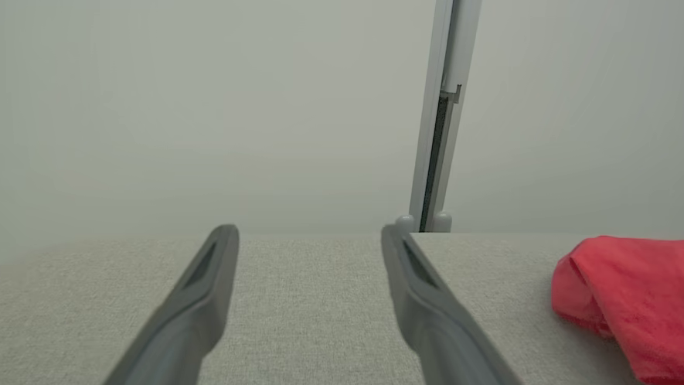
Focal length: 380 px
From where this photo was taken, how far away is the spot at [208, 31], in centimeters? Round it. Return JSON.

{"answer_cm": 62}

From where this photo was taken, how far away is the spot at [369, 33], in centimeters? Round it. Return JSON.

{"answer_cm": 66}

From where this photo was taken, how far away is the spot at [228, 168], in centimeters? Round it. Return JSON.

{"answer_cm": 71}

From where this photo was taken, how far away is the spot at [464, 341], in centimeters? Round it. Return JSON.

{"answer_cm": 7}

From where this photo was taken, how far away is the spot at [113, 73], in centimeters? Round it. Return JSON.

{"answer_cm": 62}

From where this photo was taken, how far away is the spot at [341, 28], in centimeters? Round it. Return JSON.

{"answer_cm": 65}

